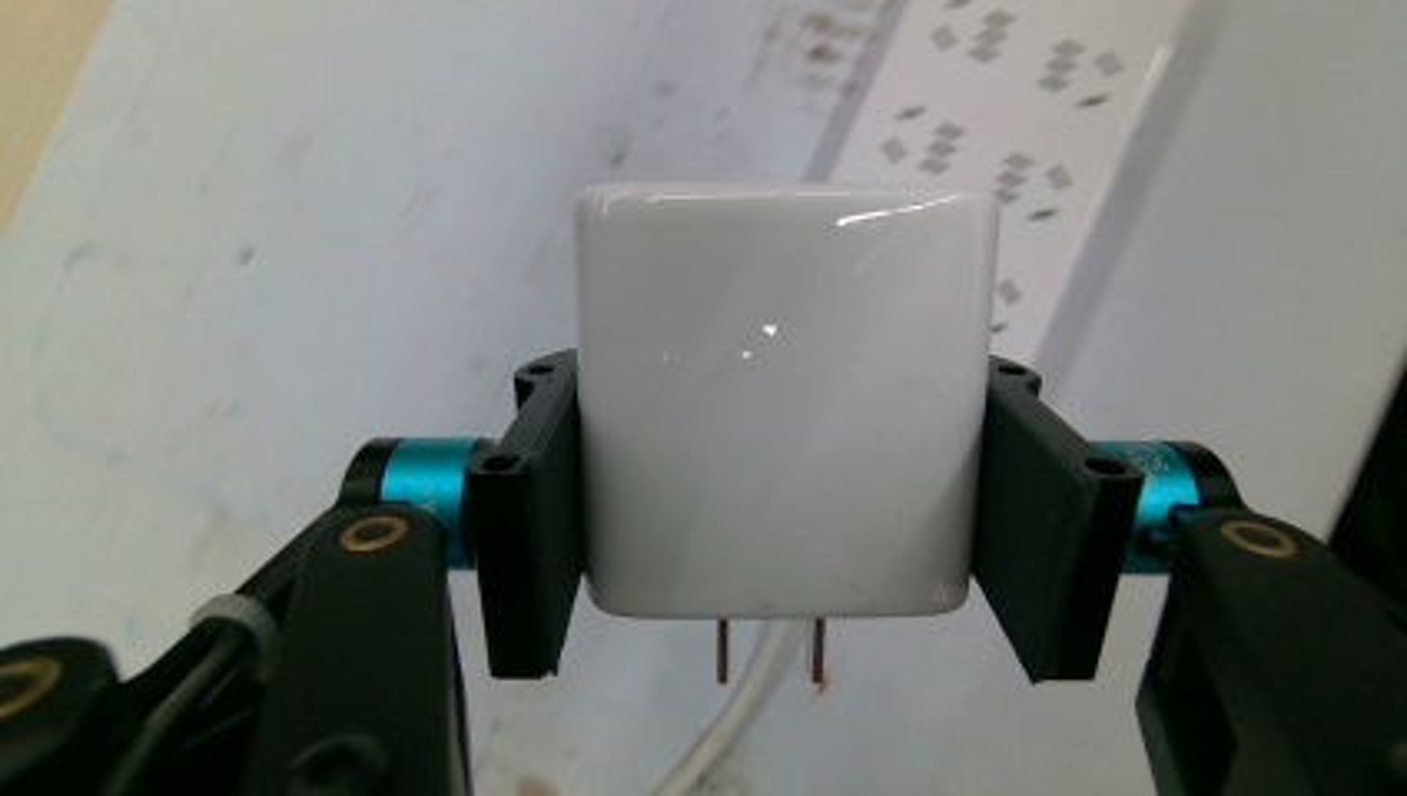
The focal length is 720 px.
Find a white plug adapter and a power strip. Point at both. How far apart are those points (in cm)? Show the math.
White plug adapter: pixel (781, 399), depth ≈ 8.6 cm
Power strip: pixel (977, 114), depth ≈ 24.0 cm
Offset across the image ≈ 12.7 cm
Depth offset = 24.0 − 8.6 = 15.4 cm
Total distance = √(offset across the image² + depth offset²) = √(12.7² + 15.4²) = 20.0 cm
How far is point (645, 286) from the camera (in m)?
0.084
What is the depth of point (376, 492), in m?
0.084
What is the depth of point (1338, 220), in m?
0.263
